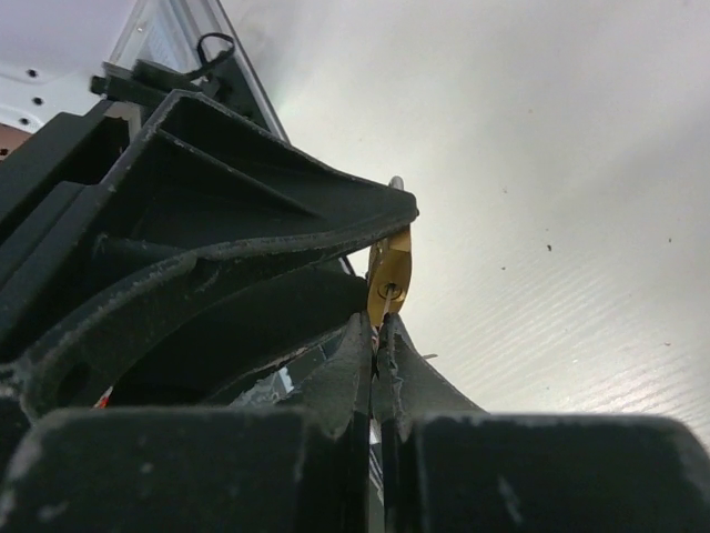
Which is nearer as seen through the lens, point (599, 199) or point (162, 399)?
point (162, 399)

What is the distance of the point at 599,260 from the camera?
0.922 feet

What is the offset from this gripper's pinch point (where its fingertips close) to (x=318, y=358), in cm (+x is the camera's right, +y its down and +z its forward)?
(-3.8, 6.4, 28.0)

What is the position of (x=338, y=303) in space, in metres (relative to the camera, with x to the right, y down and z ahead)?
(-0.005, 0.013, 0.172)

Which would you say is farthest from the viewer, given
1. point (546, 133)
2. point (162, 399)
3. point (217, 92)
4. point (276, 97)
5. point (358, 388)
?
point (217, 92)

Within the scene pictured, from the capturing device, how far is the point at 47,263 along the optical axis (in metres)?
0.084

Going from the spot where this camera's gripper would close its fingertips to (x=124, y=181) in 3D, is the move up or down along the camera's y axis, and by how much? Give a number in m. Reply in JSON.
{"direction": "up", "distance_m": 0.036}

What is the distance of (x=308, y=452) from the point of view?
0.037 meters

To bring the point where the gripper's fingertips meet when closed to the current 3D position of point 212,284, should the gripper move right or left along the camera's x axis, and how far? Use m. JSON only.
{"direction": "left", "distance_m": 0.038}

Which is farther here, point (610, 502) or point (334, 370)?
point (334, 370)

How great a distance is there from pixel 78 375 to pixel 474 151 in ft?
0.991

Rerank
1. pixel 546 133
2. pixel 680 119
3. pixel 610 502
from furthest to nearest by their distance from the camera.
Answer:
pixel 546 133 > pixel 680 119 > pixel 610 502

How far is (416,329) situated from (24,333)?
1.017ft

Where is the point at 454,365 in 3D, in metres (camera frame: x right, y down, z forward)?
(0.073, 0.073, 0.347)

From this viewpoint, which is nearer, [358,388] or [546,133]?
[358,388]

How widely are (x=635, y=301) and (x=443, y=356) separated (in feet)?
0.449

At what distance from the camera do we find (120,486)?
3.2 cm

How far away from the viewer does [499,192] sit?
0.323 metres

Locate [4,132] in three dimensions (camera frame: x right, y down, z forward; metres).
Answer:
(-0.497, -0.190, 0.706)

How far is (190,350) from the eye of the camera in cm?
14.7

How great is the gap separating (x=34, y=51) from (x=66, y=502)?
31.40 inches

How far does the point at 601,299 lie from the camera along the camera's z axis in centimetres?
28.0

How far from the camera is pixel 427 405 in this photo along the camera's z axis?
7.8 cm

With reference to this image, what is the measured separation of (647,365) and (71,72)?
439 mm

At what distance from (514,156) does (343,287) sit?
0.196 metres

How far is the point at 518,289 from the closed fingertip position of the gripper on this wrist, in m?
0.195

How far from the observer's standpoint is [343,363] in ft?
0.328
